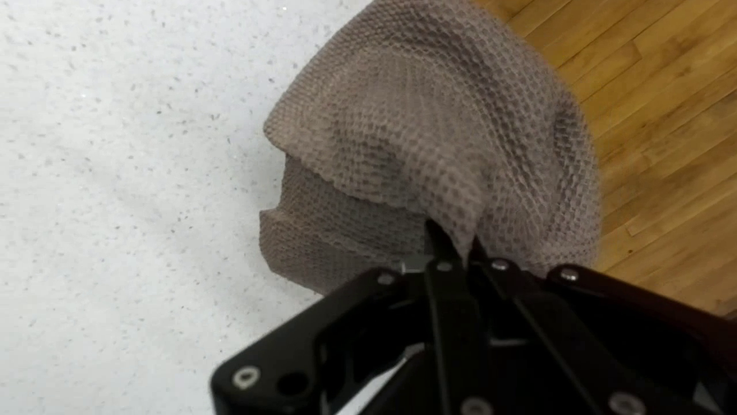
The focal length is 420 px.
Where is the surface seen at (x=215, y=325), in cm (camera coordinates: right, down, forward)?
(-11.1, 8.4, 30.1)

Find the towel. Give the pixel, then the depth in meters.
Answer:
(414,116), 0.157 meters

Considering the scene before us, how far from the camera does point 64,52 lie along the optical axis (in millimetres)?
222

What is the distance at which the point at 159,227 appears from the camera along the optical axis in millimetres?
267

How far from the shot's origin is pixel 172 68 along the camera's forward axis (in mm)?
226

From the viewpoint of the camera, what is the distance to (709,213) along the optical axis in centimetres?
114.0

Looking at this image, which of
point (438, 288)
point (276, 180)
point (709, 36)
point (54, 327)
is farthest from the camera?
point (709, 36)

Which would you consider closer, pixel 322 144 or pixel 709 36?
pixel 322 144

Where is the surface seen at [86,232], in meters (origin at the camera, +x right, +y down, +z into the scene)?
(-0.181, 0.015, 0.267)

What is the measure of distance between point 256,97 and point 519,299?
184 millimetres

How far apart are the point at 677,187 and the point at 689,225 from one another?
0.432 feet

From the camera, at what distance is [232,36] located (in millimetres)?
219

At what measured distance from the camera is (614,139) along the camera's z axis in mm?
1049

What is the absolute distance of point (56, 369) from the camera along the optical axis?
0.317 meters

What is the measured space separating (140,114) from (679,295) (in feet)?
4.889

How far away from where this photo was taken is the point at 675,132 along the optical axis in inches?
41.08

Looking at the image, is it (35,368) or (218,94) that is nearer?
(218,94)

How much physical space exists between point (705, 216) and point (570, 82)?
1.836ft
